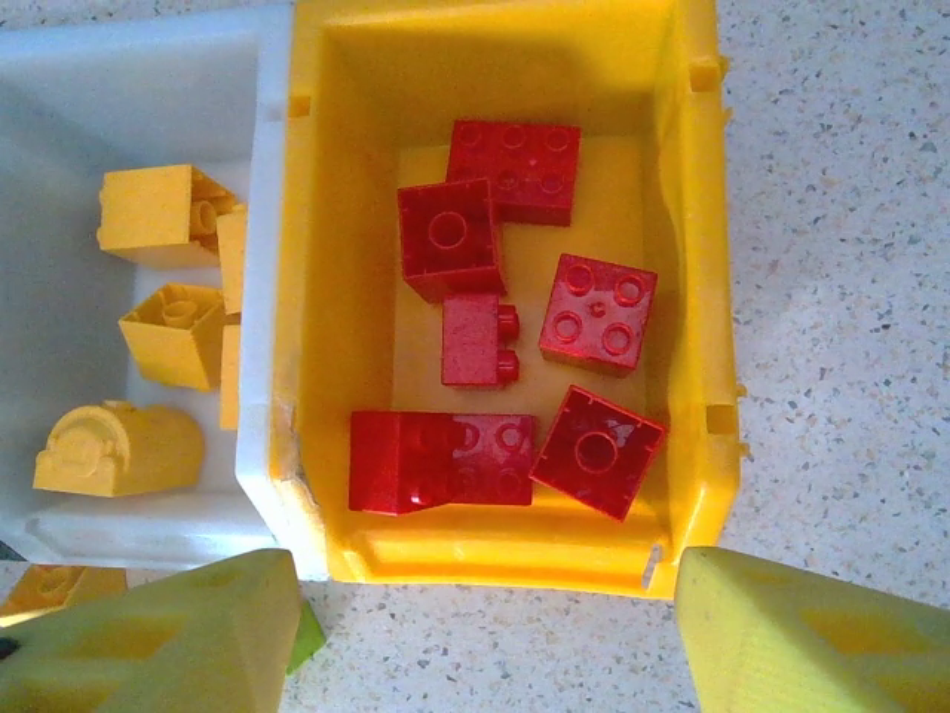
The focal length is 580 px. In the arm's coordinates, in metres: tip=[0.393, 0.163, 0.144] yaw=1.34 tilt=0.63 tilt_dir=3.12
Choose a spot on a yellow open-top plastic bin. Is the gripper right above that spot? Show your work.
Yellow open-top plastic bin: pixel (383, 73)
Going straight down, the gripper lands at: (529, 515)
Offset right in the image ≈ -0.042 m
Offset up in the image ≈ 0.142 m
Image right, in the arm's axes = (cos(yaw), sin(yaw)) = (cos(1.34), sin(1.34)) = (0.229, 0.973)
Image up, in the arm's axes = (-sin(yaw), cos(yaw)) = (-0.973, 0.229)
Move = offset right · image right + offset up · image up = -0.042 · (0.229, 0.973) + 0.142 · (-0.973, 0.229) = (-0.148, -0.008) m
New position = tip + move = (0.393, 0.163) + (-0.148, -0.008) = (0.245, 0.155) m
Distance to move = √((-0.148)² + (-0.008)²) = 0.148 m
Lined up (within 0.02 m)? 0.148 ≥ 0.02, so no
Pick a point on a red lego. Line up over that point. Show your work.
Red lego: pixel (529, 159)
Going straight down, the gripper lands at: (529, 515)
Offset right in the image ≈ 0.002 m
Offset up in the image ≈ 0.125 m
Image right, in the arm's axes = (cos(yaw), sin(yaw)) = (cos(1.34), sin(1.34)) = (0.229, 0.973)
Image up, in the arm's axes = (-sin(yaw), cos(yaw)) = (-0.973, 0.229)
Move = offset right · image right + offset up · image up = 0.002 · (0.229, 0.973) + 0.125 · (-0.973, 0.229) = (-0.121, 0.031) m
New position = tip + move = (0.393, 0.163) + (-0.121, 0.031) = (0.272, 0.194) m
Distance to move = √((-0.121)² + 0.031²) = 0.125 m
Lined up already (within 0.02 m)? 0.125 ≥ 0.02, so no
